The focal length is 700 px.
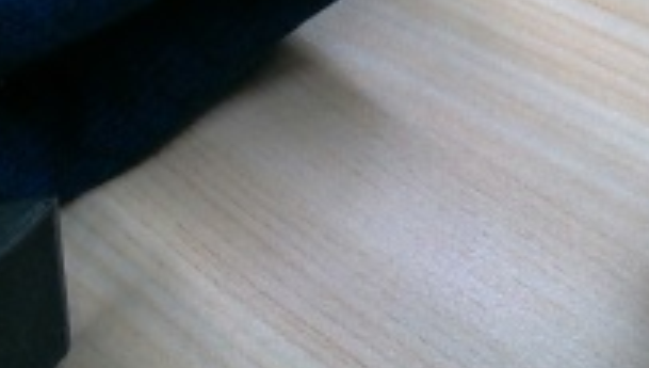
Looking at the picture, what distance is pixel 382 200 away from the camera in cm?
10.9

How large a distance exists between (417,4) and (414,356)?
6.3 cm

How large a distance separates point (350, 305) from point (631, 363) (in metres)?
0.040

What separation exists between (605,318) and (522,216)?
0.75 inches

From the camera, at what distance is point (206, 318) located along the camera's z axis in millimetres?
101

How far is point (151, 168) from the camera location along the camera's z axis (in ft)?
0.367

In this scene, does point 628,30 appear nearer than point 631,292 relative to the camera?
No

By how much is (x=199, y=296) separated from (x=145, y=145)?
0.091 feet

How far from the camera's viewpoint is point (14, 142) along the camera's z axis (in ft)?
0.358

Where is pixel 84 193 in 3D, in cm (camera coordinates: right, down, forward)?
(-3.9, 0.1, 11.2)

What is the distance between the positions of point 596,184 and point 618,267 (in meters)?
0.014

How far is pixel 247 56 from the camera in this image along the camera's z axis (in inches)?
4.61

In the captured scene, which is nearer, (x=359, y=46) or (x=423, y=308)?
(x=423, y=308)

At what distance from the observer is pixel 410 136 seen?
114mm

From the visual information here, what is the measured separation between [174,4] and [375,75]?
0.036 metres

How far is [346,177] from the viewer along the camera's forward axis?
0.111 metres

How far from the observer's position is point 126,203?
10.9 centimetres

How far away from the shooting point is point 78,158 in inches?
4.41

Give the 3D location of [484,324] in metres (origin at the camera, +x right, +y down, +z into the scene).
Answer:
(0.023, 0.020, 0.101)

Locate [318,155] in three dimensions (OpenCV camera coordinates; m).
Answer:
(-0.001, -0.005, 0.113)
